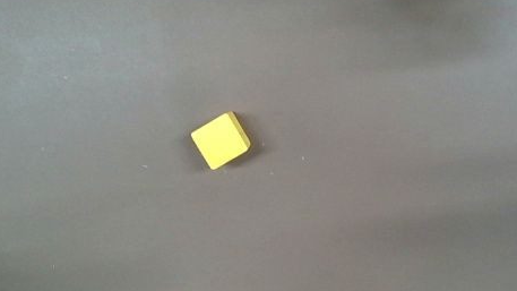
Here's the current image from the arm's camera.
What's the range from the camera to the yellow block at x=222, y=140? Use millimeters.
About 498 millimeters.
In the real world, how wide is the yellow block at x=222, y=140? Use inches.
About 2.2 inches.
